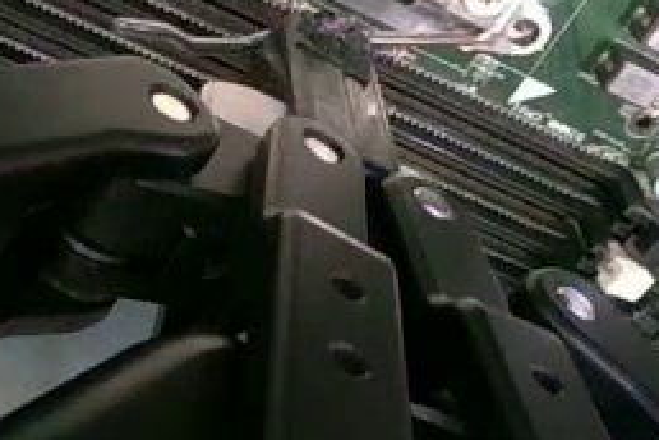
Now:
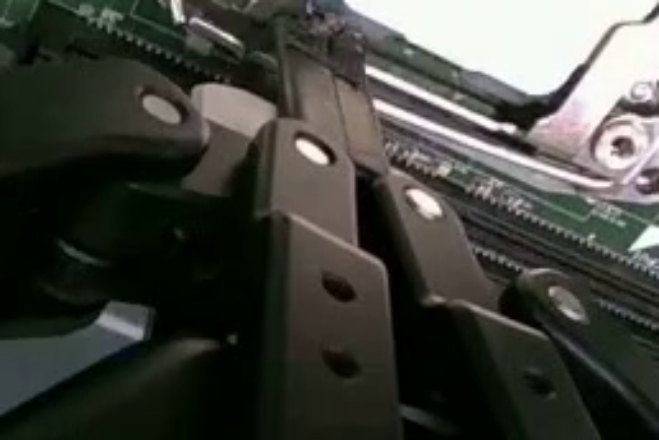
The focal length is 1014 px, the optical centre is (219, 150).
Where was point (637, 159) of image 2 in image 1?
[504, 8]
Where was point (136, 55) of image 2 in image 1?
out of view
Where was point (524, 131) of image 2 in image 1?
out of view
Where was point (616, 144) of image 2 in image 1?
out of view
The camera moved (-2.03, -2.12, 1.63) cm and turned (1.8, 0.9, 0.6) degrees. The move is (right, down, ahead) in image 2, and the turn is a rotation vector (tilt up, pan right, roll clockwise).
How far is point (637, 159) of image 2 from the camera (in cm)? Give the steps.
In image 1: (504, 8)
Lens distortion: small
Without the rotation = (504, 8) rotated by (-1.8, -0.9, -0.6) degrees = (484, 38)
Disparity in x = 484 - 637 = -153 px
Pixels from centre = 484 - 219 = 265 px
Depth = (focal length · move right - pixels from centre · move ahead) / disparity = (1014 · (-2.03) - 265 · 1.63) / (-153) = (-2058.42 - 431.95) / (-153) = -2490.37 / (-153) = 16.3 cm
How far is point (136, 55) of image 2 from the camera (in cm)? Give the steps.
In image 1: out of view, so can't triangulate
Depth ≈ 15.8 cm
